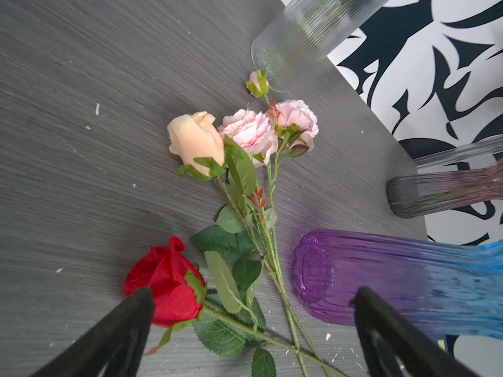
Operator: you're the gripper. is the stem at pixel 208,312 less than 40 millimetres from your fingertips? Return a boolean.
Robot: false
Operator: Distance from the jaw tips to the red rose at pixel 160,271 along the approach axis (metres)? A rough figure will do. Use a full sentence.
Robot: The approach depth from the fingertips to the red rose at pixel 160,271 is about 0.04 metres.
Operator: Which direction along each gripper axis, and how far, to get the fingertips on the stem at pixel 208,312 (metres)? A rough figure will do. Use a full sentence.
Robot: Shift 0.03 metres to the left, 0.09 metres down and 0.05 metres forward.
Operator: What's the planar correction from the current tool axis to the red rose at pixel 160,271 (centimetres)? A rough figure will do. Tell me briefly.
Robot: Go 6 centimetres to the left and 3 centimetres down.
